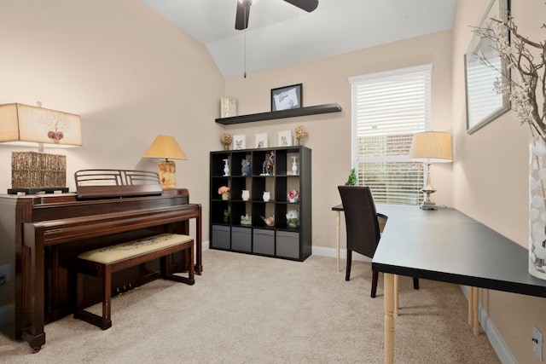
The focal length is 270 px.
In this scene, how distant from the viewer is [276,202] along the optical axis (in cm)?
356

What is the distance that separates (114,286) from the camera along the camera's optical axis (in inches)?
92.0

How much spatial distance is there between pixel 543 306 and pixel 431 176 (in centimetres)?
215

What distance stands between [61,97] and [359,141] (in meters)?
3.15

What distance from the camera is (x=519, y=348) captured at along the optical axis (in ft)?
4.25

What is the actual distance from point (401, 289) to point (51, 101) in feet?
11.4

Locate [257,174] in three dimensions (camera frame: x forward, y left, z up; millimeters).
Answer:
(3850, 225, 109)

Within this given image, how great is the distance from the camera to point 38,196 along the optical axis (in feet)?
5.53

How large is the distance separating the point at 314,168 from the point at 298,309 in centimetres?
201

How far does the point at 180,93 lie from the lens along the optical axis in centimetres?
354

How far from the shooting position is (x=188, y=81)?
3.65 metres

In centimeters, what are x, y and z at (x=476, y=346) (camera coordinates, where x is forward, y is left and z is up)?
(162, -122, -99)

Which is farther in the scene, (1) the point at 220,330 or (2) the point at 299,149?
(2) the point at 299,149

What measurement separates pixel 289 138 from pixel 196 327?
2610 mm

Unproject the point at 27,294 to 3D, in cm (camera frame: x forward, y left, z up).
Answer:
(165, 149, -69)

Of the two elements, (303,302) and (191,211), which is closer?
(303,302)

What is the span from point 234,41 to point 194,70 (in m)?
0.70

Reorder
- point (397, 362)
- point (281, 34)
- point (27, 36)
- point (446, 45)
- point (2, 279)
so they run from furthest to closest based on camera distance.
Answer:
point (281, 34)
point (446, 45)
point (27, 36)
point (2, 279)
point (397, 362)

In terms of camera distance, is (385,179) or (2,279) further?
(385,179)

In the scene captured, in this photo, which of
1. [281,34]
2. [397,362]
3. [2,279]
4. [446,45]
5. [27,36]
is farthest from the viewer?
[281,34]

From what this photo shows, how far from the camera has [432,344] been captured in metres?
1.65

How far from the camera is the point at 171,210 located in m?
2.51

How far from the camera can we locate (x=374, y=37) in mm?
3268
